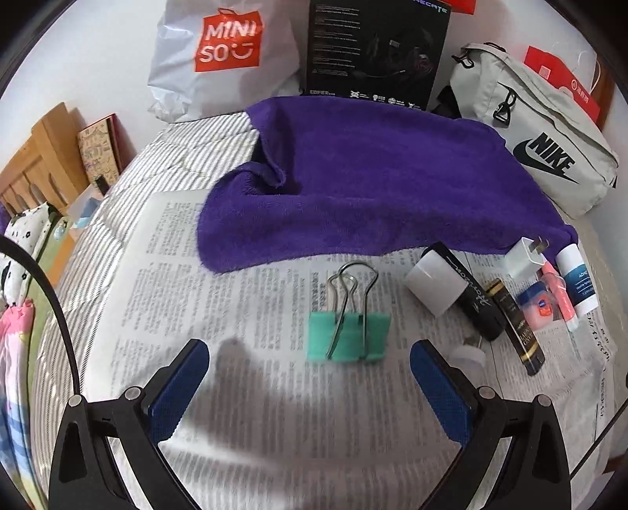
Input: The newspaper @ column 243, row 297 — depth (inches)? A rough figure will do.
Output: 5
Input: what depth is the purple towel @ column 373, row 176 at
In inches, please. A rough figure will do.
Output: 8
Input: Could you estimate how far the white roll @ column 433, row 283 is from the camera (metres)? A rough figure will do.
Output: 0.12
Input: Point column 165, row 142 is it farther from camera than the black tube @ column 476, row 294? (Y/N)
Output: Y
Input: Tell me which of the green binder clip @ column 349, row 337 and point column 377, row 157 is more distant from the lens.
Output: point column 377, row 157
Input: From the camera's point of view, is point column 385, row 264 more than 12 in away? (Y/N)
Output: N
